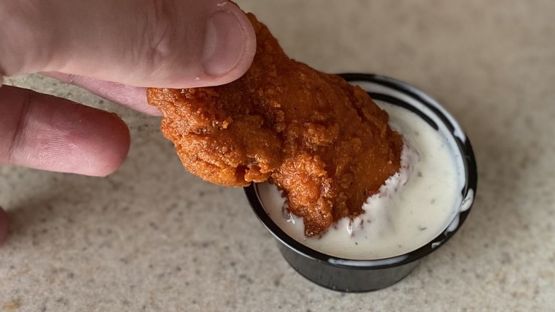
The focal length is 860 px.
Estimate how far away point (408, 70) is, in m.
0.300
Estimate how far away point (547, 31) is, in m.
0.310
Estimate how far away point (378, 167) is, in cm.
23.1
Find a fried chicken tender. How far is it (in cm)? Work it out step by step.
Position in the image: (284, 135)
Edges: (147, 95), (399, 167)
Span in pixels = √((399 - 147)² + (167 - 95)²) = 262 px
Real span ≈ 6.7 cm
Depth = focal length · real span / span in pixels = 860 · 6.7 / 262 = 22.0 cm
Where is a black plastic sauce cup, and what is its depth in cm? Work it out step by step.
Position in the image: (388, 266)
Edges: (324, 285), (441, 107)
Span in pixels = √((441 - 324)² + (285 - 107)²) = 213 px
Real span ≈ 5.8 cm
Depth = focal length · real span / span in pixels = 860 · 5.8 / 213 = 23.4 cm
